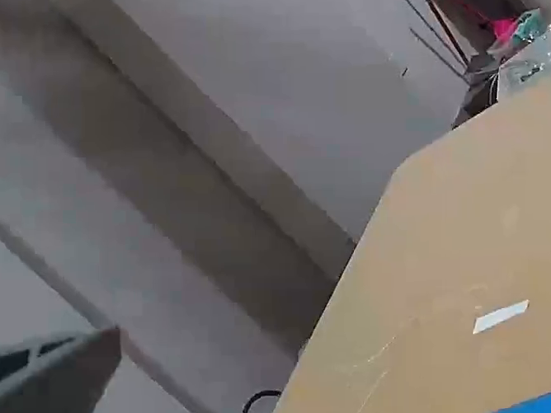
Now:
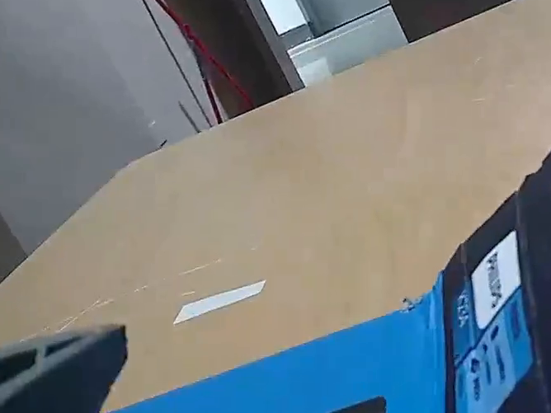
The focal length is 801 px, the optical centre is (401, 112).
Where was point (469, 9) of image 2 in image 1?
out of view
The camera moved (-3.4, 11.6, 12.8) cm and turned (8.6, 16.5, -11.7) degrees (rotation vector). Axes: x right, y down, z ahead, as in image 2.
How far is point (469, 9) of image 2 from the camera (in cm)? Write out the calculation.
Match in image 1: out of view, so can't triangulate
Depth by eye ≈ 446.6 cm
